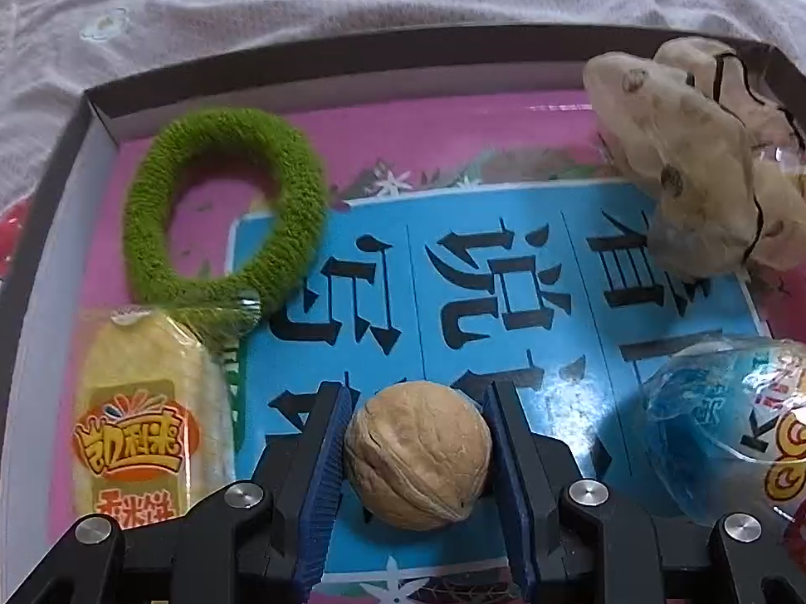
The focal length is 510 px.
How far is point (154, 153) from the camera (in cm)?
15.5
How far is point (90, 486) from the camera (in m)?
0.10
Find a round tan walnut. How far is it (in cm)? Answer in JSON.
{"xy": [417, 443], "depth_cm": 9.7}
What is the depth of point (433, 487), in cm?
9.4
